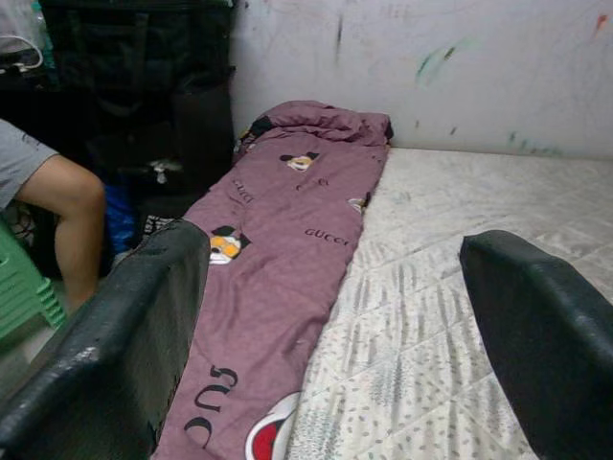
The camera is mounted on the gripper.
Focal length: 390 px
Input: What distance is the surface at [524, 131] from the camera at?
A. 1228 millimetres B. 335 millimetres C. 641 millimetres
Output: A. 1228 millimetres
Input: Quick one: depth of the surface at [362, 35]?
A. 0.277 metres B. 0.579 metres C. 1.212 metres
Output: C. 1.212 metres
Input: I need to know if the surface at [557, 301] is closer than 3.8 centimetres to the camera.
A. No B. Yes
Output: A. No
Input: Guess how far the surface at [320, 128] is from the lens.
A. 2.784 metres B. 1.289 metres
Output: B. 1.289 metres
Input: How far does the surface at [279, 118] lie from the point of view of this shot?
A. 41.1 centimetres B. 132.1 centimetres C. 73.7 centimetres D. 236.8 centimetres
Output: B. 132.1 centimetres
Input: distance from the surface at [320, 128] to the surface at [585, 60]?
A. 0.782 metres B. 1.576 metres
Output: A. 0.782 metres
